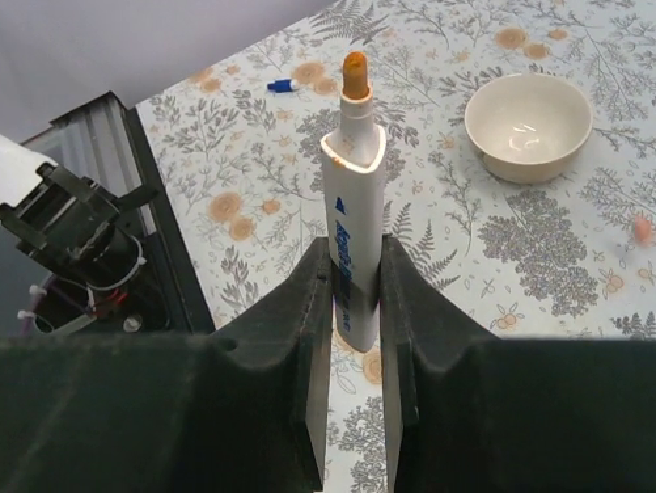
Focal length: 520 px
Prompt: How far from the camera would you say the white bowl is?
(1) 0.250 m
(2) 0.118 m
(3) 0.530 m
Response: 3

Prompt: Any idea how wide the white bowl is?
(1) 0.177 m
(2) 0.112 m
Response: 2

